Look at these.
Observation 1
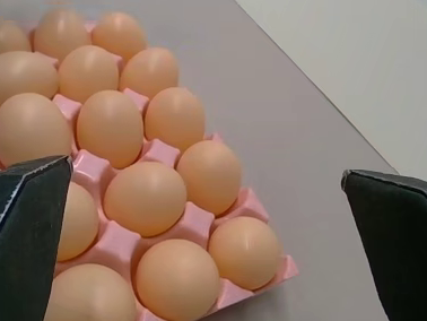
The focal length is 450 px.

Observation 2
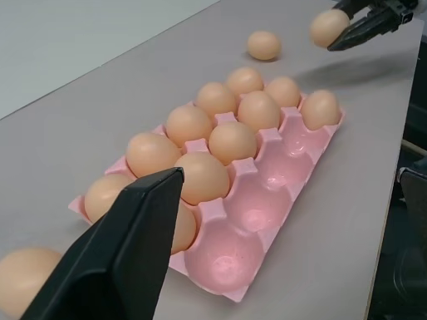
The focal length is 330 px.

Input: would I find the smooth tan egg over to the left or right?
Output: right
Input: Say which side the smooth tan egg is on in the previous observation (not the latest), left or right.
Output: left
